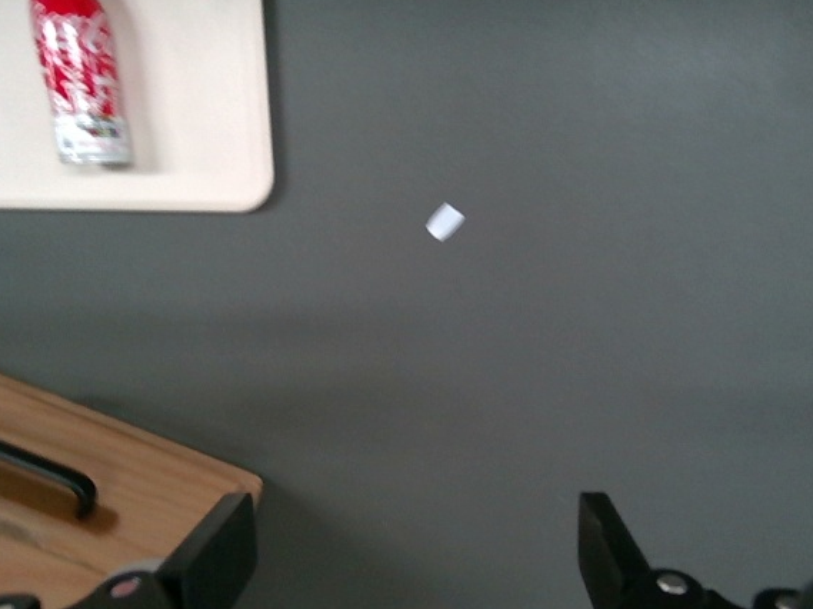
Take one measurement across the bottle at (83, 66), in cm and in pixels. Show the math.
Physical span ≈ 5.8 cm
Edge pixels: (43, 75), (115, 60)
Apparent span = √((115 − 43)² + (75 − 60)²) = 74 px
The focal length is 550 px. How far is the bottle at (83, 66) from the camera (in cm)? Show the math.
Distance = focal length × physical span / apparent span = 550 × 5.8 / 74 = 43.1 cm
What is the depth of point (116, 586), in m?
0.096
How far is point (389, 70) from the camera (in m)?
0.451
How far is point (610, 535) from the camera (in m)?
0.115
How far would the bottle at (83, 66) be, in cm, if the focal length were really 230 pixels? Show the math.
Distance = focal length × physical span / apparent span = 230 × 5.8 / 74 = 18.0 cm
